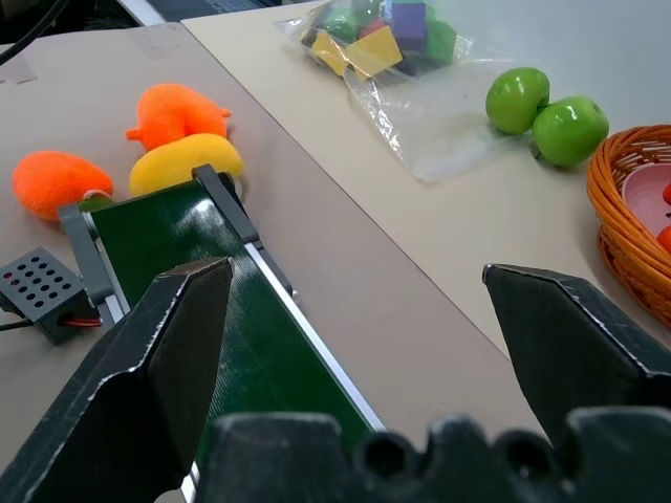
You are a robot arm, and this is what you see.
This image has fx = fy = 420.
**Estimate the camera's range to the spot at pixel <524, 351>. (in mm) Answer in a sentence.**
Seen from the camera, the spot at pixel <524, 351> lies at a depth of 86 millimeters.

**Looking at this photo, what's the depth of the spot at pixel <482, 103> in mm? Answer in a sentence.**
In this image, the depth of the spot at pixel <482, 103> is roughly 523 millimeters.

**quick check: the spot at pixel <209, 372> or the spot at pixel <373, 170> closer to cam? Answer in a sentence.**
Checking the spot at pixel <209, 372> against the spot at pixel <373, 170>, the one with less depth is the spot at pixel <209, 372>.

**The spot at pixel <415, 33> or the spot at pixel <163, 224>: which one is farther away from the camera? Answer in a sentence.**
From the camera's viewpoint, the farther of the spot at pixel <415, 33> and the spot at pixel <163, 224> is the spot at pixel <415, 33>.

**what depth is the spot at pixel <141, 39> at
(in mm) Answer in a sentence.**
The distance from the camera to the spot at pixel <141, 39> is 572 millimeters.

